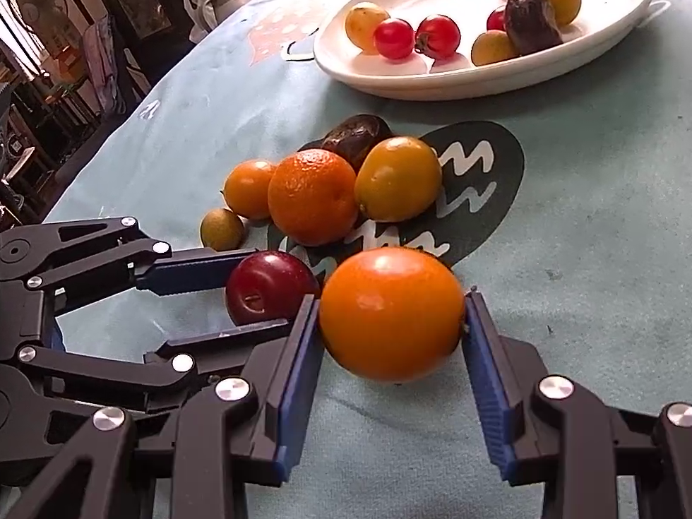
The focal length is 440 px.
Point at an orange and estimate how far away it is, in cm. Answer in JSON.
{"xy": [392, 313], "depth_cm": 10.3}
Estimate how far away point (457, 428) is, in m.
0.130
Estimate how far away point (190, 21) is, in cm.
139.5
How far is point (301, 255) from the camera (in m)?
0.214
